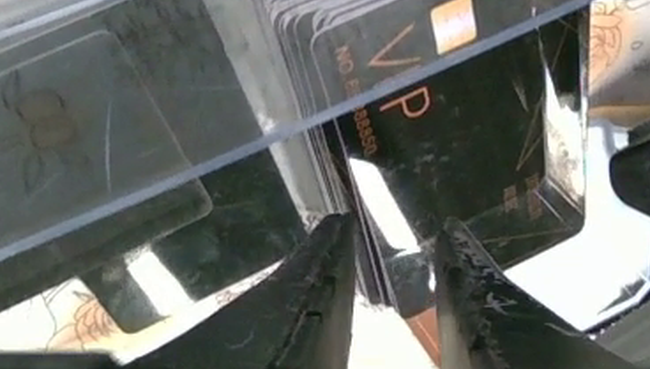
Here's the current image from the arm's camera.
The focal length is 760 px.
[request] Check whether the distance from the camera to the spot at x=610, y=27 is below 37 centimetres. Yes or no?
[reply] Yes.
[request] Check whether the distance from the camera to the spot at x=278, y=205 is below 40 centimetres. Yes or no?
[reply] Yes.
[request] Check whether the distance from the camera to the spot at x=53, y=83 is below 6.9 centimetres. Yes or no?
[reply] No.
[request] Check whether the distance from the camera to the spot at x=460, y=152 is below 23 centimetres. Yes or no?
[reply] Yes.
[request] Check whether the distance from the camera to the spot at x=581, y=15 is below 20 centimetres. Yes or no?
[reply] Yes.
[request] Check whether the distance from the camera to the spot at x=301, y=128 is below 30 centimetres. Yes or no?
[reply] Yes.
